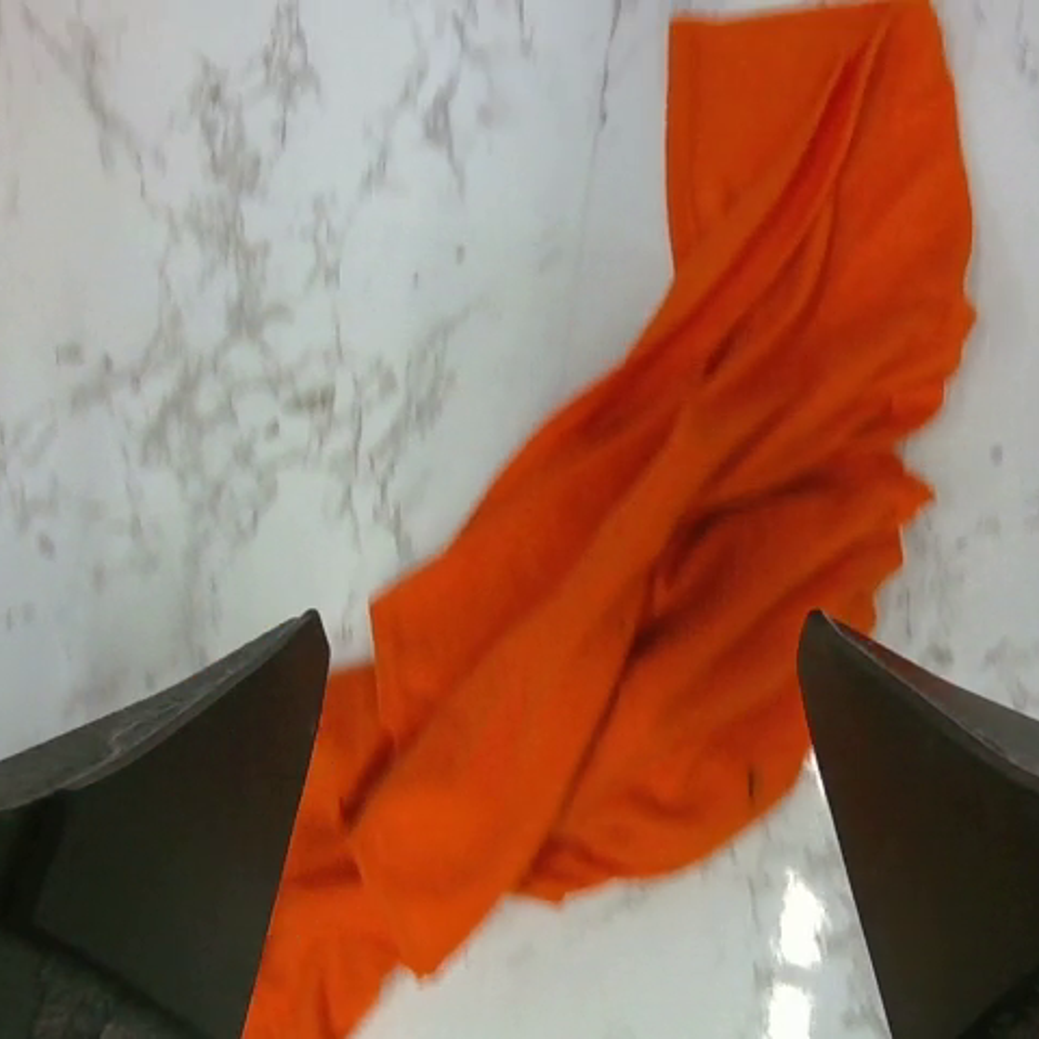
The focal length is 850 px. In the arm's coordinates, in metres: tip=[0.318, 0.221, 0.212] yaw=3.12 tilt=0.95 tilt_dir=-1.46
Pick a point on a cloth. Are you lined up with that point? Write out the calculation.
Cloth: pixel (576, 713)
Going straight down, the gripper lands at: (637, 613)
Error right in the picture ≈ -0.019 m
Error up in the picture ≈ -0.032 m
Picture right, in the arm's axes = (cos(yaw), sin(yaw)) = (cos(3.12), sin(3.12)) = (-1.000, 0.022)
Picture up, in the arm's axes = (-sin(yaw), cos(yaw)) = (-0.022, -1.000)
Move = error right × picture right + error up × picture up = -0.019 × (-1.000, 0.022) + (-0.032) × (-0.022, -1.000) = (0.020, 0.032) m
Goal = tip + move = (0.318, 0.221) + (0.020, 0.032) = (0.338, 0.253) m
Length of the move = √(0.020² + 0.032²) = 0.038 m
Lined up (within 0.02 m)? 0.038 ≥ 0.02, so no
